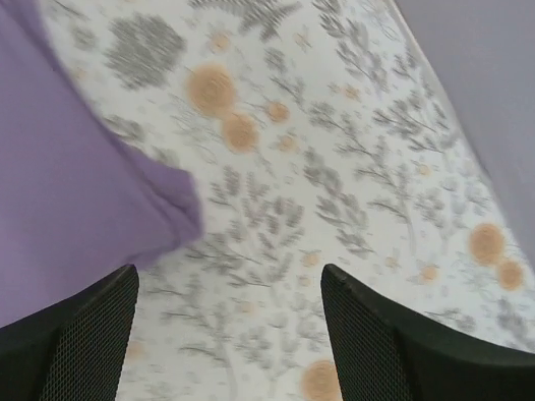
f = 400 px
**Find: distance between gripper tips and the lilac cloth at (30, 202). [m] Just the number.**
0.211

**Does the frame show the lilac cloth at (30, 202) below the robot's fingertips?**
no

